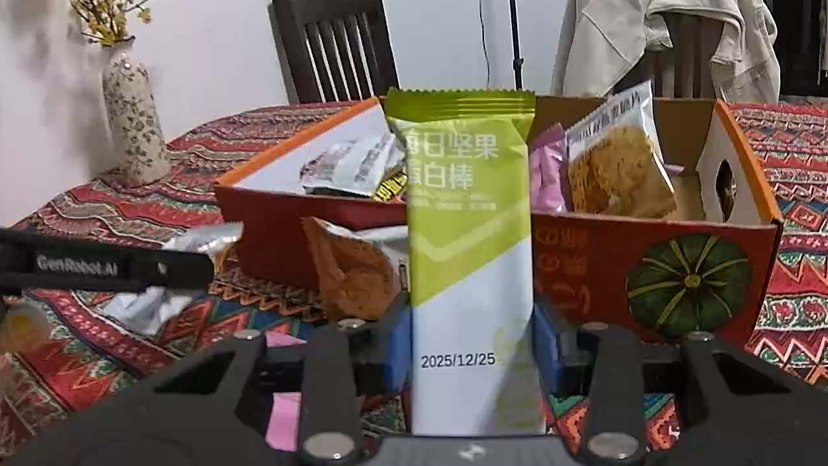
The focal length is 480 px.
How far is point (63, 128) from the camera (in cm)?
49.4
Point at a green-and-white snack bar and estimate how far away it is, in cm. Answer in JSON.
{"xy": [468, 267], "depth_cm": 12.6}
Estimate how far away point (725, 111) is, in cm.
32.6
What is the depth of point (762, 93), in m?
1.012
